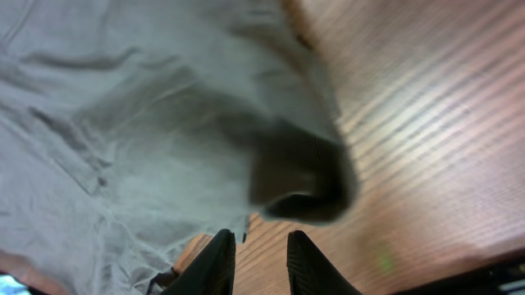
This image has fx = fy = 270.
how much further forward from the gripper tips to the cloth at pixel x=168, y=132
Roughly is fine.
~14 centimetres

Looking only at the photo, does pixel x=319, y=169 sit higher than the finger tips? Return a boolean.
true

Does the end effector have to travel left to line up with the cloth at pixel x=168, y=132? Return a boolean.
true

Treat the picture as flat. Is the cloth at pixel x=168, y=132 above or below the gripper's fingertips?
above

